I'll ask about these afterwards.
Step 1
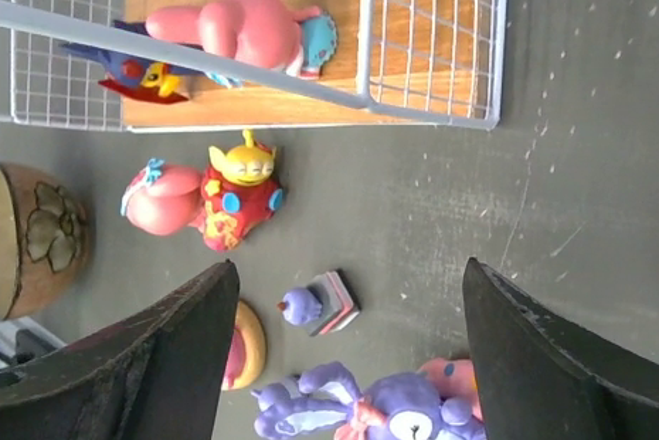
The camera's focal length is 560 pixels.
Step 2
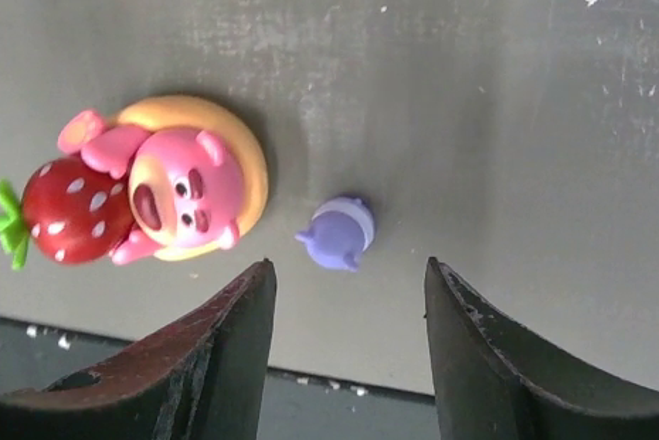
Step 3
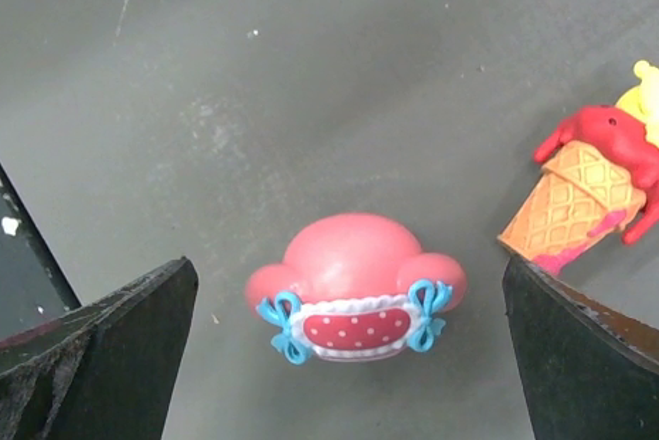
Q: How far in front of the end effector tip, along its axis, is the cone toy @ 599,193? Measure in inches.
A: 1.0
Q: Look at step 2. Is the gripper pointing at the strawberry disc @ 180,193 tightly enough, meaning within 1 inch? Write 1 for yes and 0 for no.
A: 0
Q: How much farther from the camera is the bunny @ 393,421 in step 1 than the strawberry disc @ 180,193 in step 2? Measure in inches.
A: 1.6
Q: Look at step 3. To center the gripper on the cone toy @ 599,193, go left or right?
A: right
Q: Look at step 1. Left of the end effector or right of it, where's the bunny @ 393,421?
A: right
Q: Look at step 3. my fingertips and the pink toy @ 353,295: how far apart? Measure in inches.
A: 0.6
